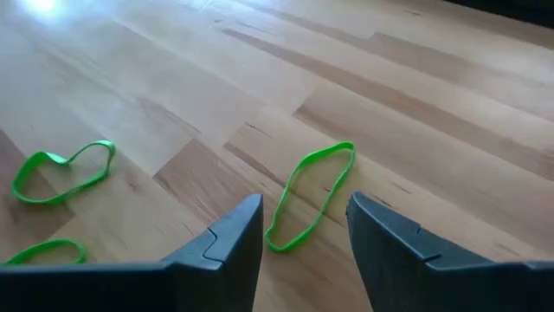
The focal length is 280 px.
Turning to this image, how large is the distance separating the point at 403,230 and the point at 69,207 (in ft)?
0.63

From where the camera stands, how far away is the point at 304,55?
0.748 feet

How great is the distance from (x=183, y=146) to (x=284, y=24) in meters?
0.14

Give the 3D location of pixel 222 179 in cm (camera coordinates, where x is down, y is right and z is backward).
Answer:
(1.4, -3.7, -17.3)

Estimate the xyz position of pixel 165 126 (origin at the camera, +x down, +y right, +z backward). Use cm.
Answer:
(-2.2, -8.4, -20.1)

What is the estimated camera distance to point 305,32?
0.798 feet

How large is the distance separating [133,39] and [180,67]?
71 mm

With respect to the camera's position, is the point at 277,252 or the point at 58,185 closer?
the point at 277,252

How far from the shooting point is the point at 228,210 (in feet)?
0.53

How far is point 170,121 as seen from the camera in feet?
0.66

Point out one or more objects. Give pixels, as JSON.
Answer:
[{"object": "green band", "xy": [310, 194]}]

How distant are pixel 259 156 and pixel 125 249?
0.09 meters

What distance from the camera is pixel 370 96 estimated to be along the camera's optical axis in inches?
7.78

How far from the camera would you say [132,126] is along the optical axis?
0.20m

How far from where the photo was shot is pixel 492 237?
141 millimetres

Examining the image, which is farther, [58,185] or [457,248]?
[58,185]

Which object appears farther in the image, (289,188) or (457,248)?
(289,188)

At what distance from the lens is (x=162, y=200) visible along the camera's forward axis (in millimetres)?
169
